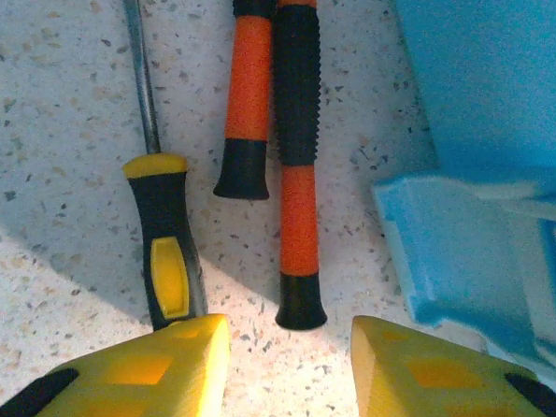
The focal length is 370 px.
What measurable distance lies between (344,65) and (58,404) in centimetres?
10.5

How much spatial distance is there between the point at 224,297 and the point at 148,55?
76 mm

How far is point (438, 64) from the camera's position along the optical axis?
3.71 inches

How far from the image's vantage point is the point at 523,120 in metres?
0.07

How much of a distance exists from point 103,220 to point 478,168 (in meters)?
0.10

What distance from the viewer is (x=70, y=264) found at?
109 mm

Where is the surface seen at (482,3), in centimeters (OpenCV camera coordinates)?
(4.1, -4.1, 7.0)

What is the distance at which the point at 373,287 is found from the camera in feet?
0.40

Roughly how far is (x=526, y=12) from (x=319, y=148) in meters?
0.06

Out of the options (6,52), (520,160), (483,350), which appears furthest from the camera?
(483,350)

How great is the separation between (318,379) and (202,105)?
0.10 metres

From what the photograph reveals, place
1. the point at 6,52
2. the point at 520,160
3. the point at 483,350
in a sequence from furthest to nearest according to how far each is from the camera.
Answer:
the point at 483,350 → the point at 6,52 → the point at 520,160

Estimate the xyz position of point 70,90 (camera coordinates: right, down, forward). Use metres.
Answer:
(-0.058, -0.033, 0.101)

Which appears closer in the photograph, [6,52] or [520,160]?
[520,160]

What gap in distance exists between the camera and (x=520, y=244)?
0.07m

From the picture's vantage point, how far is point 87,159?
0.10 m

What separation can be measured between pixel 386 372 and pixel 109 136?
0.09 metres

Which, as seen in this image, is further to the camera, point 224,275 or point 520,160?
point 224,275

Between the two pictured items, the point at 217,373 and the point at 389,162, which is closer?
the point at 217,373

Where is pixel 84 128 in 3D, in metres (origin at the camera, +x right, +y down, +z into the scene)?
(-0.055, -0.023, 0.103)

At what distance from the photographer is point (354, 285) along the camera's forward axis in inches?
4.78

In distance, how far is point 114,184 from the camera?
4.19 inches

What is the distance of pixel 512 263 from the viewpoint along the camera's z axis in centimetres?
8.1
